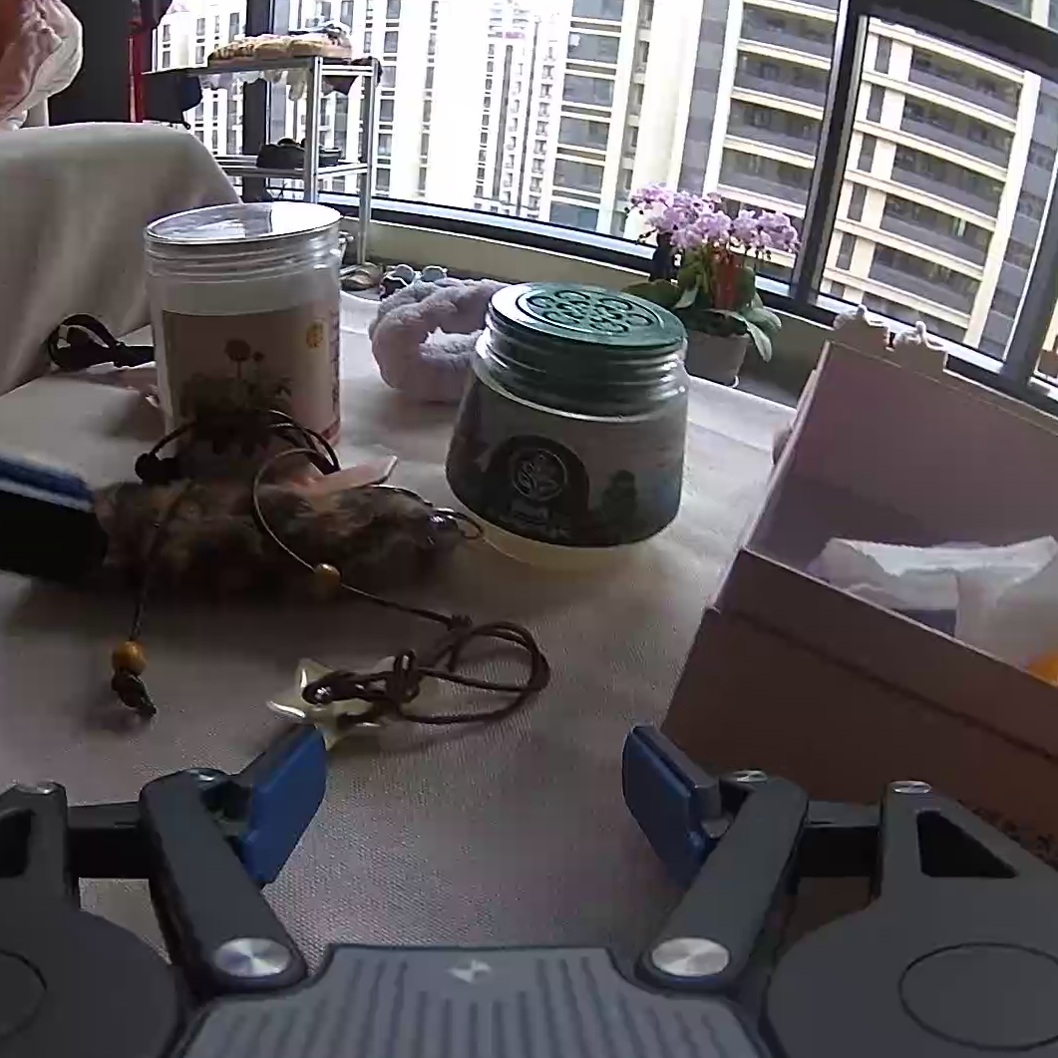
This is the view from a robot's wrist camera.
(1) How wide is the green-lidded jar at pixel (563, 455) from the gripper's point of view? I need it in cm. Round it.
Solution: 7 cm
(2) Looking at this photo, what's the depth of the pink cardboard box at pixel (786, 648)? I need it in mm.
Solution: 153 mm
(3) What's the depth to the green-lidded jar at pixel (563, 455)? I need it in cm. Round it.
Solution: 22 cm
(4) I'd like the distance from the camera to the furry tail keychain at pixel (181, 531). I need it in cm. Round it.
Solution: 22 cm
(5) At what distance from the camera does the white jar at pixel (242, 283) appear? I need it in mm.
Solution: 225 mm
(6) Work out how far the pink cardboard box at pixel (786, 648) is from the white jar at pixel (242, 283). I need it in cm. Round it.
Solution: 20 cm
